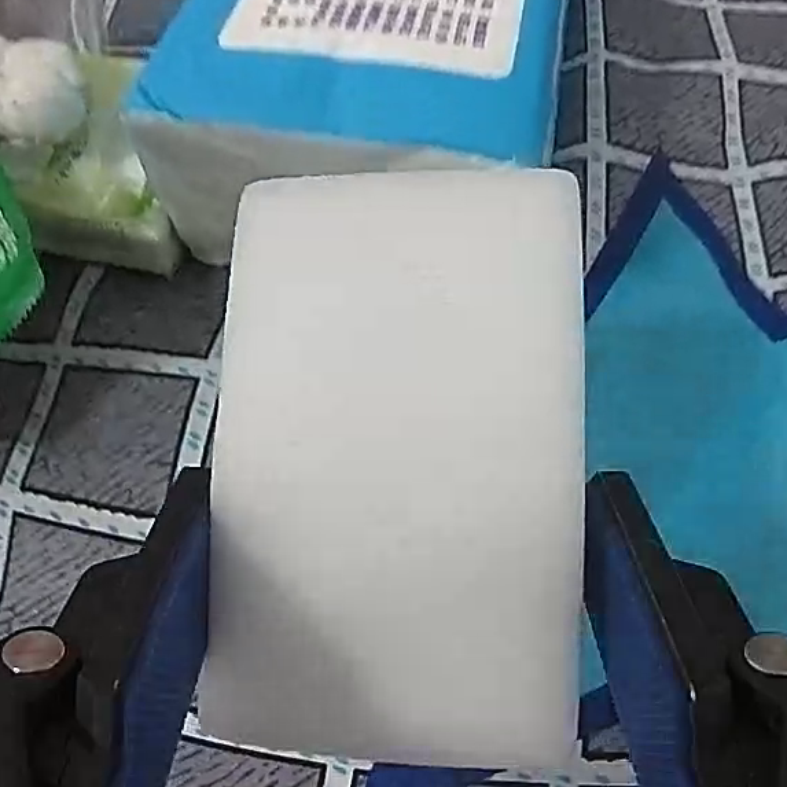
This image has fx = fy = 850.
Can I get the width of the white sponge block (inches)? Number only.
1.9
How far into the scene is the blue tissue pack, counting from the camera (inches)? Number only.
7.1
So how far away from us is the white sponge block in this picture (inches)? Number only.
4.2
need distance the white sponge block at column 398, row 445 to the blue tissue pack at column 375, row 11
I need it in inches. Number only.
4.3
